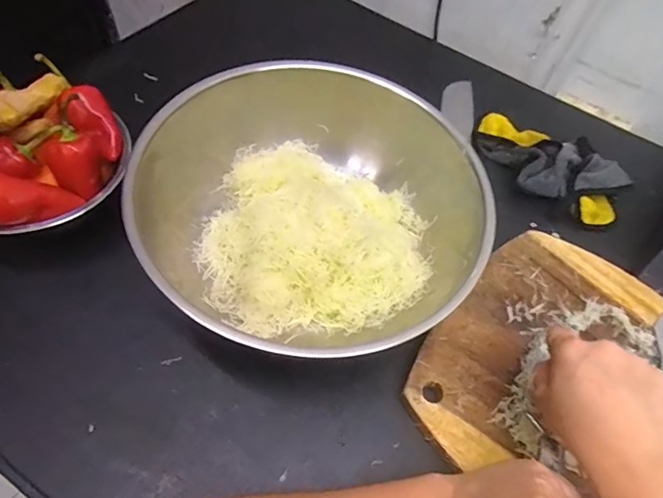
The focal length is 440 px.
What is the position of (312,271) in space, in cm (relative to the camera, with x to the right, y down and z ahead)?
(-1.7, 2.0, 40.8)

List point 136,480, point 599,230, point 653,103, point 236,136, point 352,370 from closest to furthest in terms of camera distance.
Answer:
point 136,480 → point 352,370 → point 236,136 → point 599,230 → point 653,103

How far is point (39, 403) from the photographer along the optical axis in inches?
14.41

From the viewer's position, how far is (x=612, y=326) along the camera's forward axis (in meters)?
0.437

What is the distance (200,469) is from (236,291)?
0.509ft

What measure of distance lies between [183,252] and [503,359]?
0.321 m

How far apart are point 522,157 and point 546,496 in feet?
1.359

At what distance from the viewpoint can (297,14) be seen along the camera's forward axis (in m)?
0.800

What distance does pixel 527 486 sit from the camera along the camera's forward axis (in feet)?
0.884

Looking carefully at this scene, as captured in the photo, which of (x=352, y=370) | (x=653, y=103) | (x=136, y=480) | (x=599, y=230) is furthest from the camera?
(x=653, y=103)

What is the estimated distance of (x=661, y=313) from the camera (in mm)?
448

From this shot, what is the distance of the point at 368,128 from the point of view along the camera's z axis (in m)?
0.499

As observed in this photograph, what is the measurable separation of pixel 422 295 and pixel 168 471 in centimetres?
26.8

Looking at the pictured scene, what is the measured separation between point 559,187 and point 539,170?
31 millimetres

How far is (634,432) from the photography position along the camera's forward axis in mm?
272

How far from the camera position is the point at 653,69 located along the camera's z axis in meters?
0.622

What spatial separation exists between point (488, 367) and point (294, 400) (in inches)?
7.10

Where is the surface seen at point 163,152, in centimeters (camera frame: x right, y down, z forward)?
(-15.4, -8.9, 40.8)

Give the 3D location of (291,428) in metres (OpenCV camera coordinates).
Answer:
(-0.034, 0.156, 0.384)

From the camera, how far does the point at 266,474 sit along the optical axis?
0.359 m

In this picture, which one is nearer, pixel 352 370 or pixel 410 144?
pixel 352 370

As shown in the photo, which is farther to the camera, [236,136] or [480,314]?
[236,136]

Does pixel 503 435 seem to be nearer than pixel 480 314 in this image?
Yes
